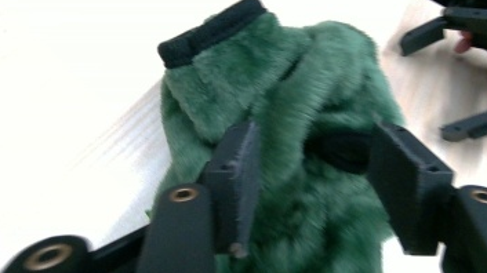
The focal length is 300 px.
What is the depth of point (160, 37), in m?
0.23
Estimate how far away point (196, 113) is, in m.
0.15
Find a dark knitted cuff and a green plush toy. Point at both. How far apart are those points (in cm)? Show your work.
Dark knitted cuff: at (181, 47), depth ≈ 15.5 cm
Green plush toy: at (293, 79), depth ≈ 15.4 cm
Gap across the image ≈ 6.0 cm
Depth gap = 15.5 - 15.4 = 0.1 cm
Distance = sqrt(gap across the image^2 + depth gap^2) = sqrt(6.0^2 + 0.1^2) = 6.0 cm
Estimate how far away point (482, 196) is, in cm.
6.8
